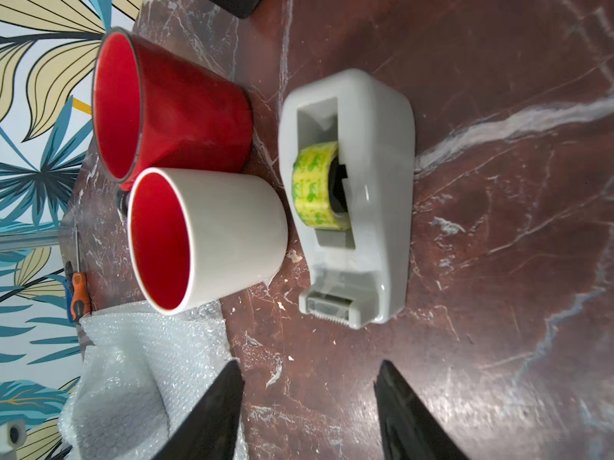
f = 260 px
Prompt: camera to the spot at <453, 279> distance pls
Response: 13.5 cm

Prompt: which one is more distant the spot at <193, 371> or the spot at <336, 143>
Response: the spot at <193, 371>

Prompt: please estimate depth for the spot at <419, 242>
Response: 14.3 cm

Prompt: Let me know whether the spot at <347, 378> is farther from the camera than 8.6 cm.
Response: yep

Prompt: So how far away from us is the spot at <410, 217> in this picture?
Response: 14.1 cm

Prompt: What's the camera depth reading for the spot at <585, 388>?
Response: 11.0 cm

